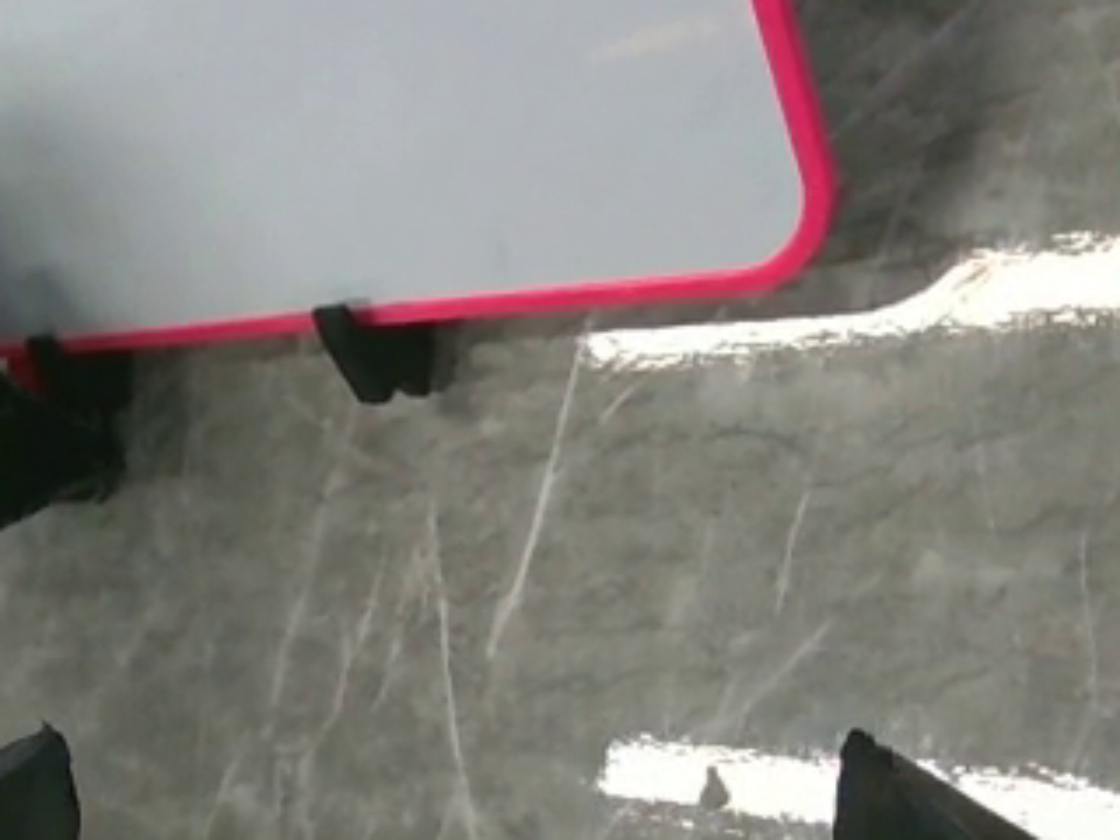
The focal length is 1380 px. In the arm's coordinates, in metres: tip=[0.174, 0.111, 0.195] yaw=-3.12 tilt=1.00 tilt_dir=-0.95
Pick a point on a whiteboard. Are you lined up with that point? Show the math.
Whiteboard: pixel (162, 54)
Where the gripper would land, going straight down: (1077, 614)
Error right in the image: about -0.208 m
Error up in the image: about 0.137 m
Image right, in the arm's axes = (cos(yaw), sin(yaw)) = (cos(-3.12), sin(-3.12)) = (-1.000, -0.022)
Image up, in the arm's axes = (-sin(yaw), cos(yaw)) = (0.022, -1.000)
Move = error right * image right + error up * image up = -0.208 * (-1.000, -0.022) + 0.137 * (0.022, -1.000) = (0.211, -0.132) m
Target = tip + move = (0.174, 0.111) + (0.211, -0.132) = (0.385, -0.021) m
Distance to move = sqrt(0.211^2 + (-0.132)^2) = 0.249 m
Lined up (within 0.02 m)? 0.249 >= 0.02, so no
